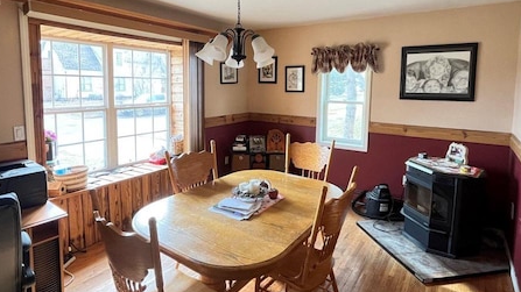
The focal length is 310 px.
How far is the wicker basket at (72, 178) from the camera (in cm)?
264.1
